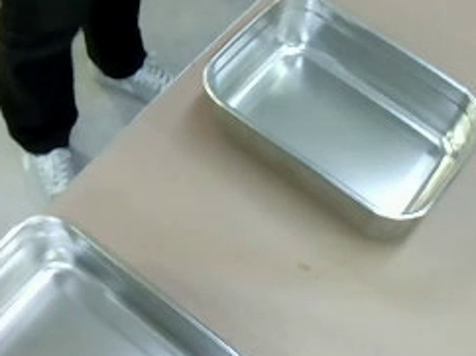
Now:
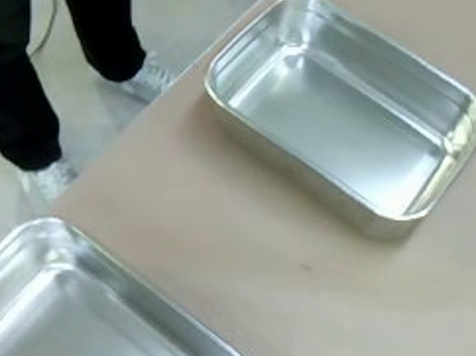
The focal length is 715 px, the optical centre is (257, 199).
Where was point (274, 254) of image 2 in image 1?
[272, 254]
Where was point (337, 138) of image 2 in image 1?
[336, 138]
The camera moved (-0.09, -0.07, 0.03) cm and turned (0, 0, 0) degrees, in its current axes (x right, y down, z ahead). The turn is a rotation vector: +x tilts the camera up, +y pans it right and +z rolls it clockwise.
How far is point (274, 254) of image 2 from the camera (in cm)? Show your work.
Same point in image 1: (272, 254)
Lens distortion: small
Without the rotation = (272, 254) rotated by (0, 0, 0) degrees = (272, 254)
Disparity in x = 272 - 274 = -2 px, too small to triangulate
Depth ≈ 49.5 cm
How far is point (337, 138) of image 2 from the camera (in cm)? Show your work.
Same point in image 1: (336, 138)
Lens distortion: small
Without the rotation = (336, 138) rotated by (0, 0, 0) degrees = (336, 138)
Disparity in x = 336 - 337 = -1 px, too small to triangulate
Depth ≈ 53.6 cm
